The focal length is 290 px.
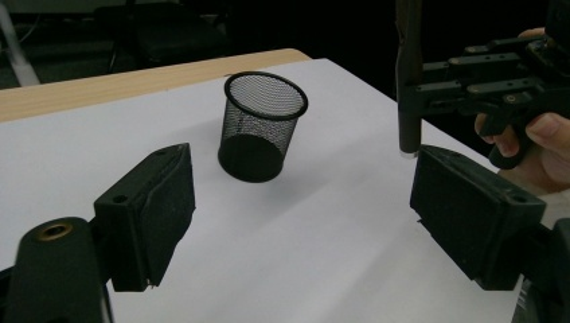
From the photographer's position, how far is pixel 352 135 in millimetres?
471

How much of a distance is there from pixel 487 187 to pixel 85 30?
7.327 ft

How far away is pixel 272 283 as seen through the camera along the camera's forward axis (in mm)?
264

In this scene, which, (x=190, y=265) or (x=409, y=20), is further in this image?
(x=190, y=265)

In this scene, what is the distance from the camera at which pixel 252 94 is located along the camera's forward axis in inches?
13.61

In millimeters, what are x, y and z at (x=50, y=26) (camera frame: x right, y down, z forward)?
(-1348, -779, 1665)

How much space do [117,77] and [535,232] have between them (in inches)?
20.95

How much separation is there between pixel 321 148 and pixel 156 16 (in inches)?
40.62

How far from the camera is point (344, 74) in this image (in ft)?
2.09

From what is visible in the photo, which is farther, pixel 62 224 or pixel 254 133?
pixel 254 133

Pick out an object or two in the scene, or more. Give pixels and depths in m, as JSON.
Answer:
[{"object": "cup", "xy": [261, 124], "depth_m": 0.287}]

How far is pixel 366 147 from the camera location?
1.501 ft

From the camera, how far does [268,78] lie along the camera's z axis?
0.34 m

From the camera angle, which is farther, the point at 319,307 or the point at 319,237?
the point at 319,237

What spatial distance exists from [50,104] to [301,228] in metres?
0.37

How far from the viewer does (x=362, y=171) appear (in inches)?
16.20

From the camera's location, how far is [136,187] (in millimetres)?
72

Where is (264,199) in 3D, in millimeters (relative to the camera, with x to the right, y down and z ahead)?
(-23, 43, 331)
